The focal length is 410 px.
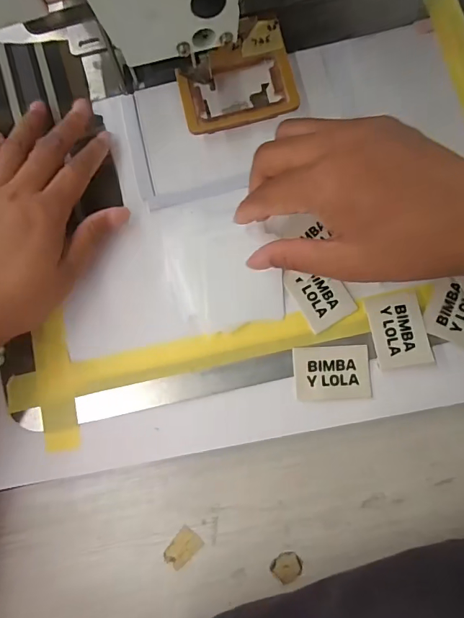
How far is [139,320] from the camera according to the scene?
28.9 cm

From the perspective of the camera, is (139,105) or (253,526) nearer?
(253,526)

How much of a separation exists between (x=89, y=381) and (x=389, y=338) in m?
0.204

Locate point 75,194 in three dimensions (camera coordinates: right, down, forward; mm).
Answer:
(-106, -78, 281)

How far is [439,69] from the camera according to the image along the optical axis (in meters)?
0.306

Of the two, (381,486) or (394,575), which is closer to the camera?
(394,575)

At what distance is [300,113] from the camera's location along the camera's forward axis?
313 mm

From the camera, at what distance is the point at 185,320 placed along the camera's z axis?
11.23 inches

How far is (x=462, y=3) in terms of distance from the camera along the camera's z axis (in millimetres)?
318

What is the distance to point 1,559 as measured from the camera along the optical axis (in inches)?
11.31

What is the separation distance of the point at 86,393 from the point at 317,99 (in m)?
0.274

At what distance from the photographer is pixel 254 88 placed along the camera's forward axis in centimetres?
32.0

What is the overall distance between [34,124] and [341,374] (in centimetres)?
27.7

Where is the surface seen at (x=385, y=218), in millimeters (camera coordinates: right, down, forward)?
(73, -43, 198)

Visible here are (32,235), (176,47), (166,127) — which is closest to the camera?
(176,47)

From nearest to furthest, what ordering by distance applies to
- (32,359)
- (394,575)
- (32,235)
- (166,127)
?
1. (394,575)
2. (32,235)
3. (32,359)
4. (166,127)

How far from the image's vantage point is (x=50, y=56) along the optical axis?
0.334 meters

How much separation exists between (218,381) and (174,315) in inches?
2.15

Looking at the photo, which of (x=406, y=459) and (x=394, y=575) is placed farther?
(x=406, y=459)

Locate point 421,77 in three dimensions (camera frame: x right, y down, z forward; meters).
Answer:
(0.141, -0.172, 0.308)

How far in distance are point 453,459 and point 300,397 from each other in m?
0.112

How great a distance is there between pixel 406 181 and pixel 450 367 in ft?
0.449

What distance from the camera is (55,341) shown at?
11.37 inches
